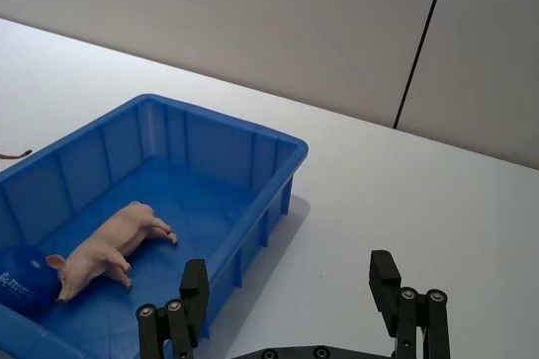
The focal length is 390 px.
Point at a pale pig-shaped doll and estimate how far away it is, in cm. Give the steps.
Position in the image: (102, 254)
Edges: (94, 232), (129, 288)
Span in the image = sqrt((129 - 94)^2 + (288 - 232)^2) = 66 px
Physical span: about 4.9 cm
Depth = focal length * physical span / span in the image = 390 * 4.9 / 66 = 29.0 cm
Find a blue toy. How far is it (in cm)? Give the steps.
Position in the image: (20, 281)
Edges: (11, 247), (29, 309)
Span in the image = sqrt((29 - 11)^2 + (309 - 247)^2) = 65 px
Physical span: about 4.2 cm
Depth = focal length * physical span / span in the image = 390 * 4.2 / 65 = 25.2 cm
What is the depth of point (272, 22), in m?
0.530
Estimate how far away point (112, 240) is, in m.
0.286
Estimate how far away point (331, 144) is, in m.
0.478
